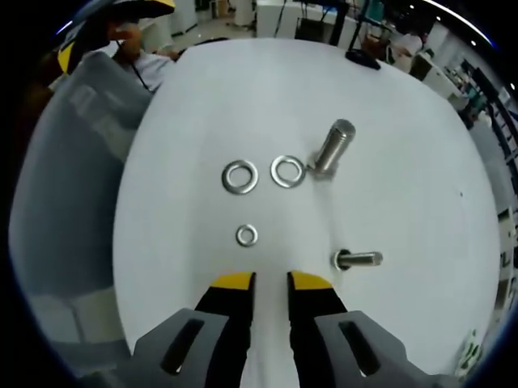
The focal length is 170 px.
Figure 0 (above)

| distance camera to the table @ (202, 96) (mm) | 211 |
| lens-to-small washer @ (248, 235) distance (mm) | 145 |
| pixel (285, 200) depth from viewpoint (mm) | 157 |
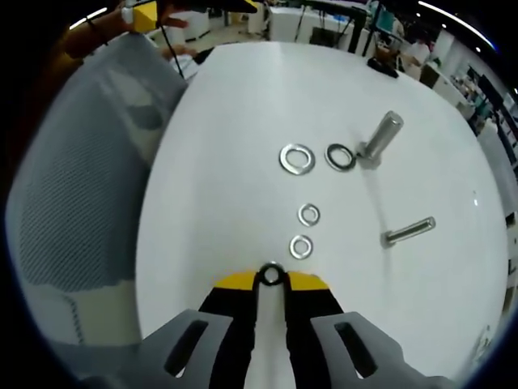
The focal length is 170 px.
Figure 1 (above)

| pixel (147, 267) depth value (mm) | 120 |
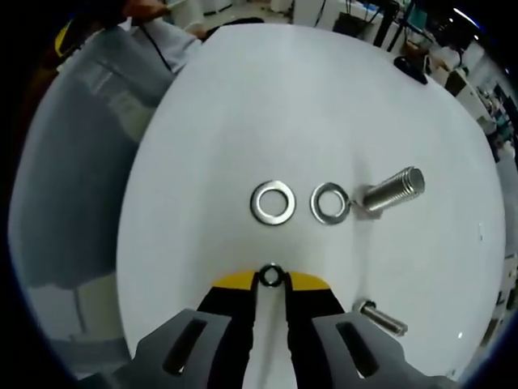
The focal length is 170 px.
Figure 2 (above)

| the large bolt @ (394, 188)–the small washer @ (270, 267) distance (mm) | 103 |
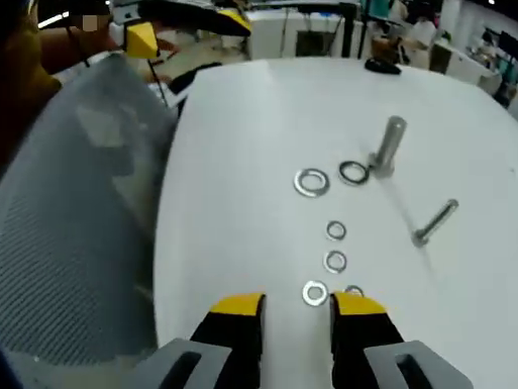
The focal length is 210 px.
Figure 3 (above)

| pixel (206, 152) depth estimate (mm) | 253 |
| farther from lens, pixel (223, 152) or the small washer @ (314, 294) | pixel (223, 152) |
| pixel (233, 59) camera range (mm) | 2736 |
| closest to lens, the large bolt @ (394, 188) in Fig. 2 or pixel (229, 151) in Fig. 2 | large bolt @ (394, 188) in Fig. 2 |
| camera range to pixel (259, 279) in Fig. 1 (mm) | 119 |
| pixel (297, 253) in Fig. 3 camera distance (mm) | 162 |
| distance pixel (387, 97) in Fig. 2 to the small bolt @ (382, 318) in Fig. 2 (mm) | 273 |
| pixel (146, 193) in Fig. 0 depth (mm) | 157 |
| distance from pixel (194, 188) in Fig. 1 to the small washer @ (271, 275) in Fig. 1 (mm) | 104 |
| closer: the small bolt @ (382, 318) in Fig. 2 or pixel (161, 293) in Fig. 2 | small bolt @ (382, 318) in Fig. 2 |
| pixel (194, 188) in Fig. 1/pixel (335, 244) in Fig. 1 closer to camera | pixel (335, 244) in Fig. 1 |
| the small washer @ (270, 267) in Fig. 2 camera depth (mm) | 122 |
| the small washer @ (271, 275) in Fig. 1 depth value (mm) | 121 |
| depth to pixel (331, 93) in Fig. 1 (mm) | 218 |
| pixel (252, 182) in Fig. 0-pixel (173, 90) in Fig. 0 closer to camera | pixel (252, 182) in Fig. 0 |
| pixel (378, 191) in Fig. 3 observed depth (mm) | 190 |
